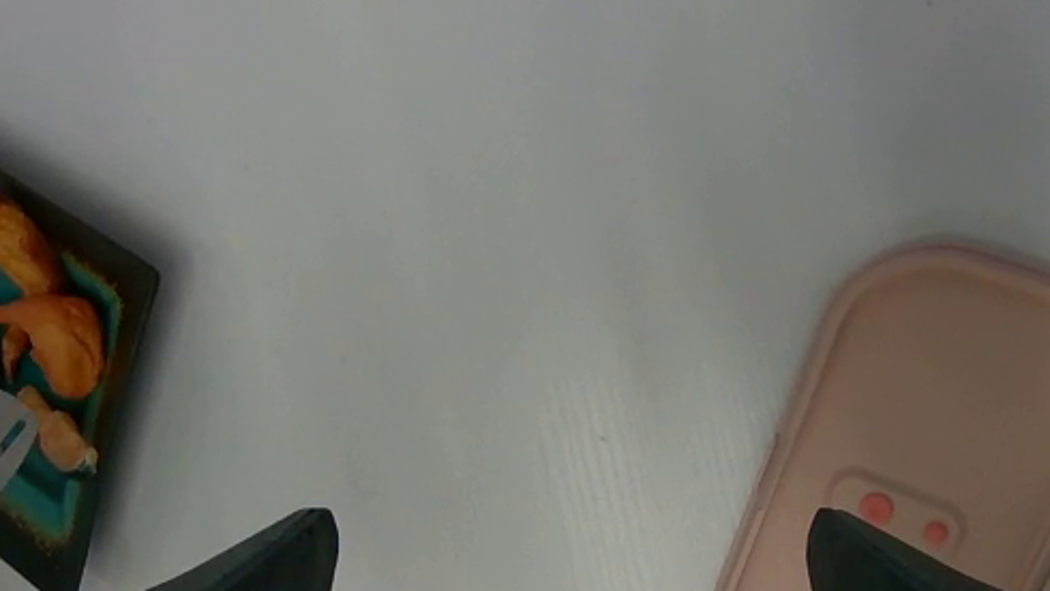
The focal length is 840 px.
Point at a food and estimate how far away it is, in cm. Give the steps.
Pixel: (63, 328)
Edge pixels: (17, 300), (101, 374)
Apparent size = √((101 - 17)² + (374 - 300)²) = 112 px
True size ≈ 5.2 cm
Depth = focal length × true size / apparent size = 840 × 5.2 / 112 = 39.0 cm
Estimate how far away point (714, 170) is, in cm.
30.5
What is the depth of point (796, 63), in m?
0.288
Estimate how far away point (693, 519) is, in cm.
33.2
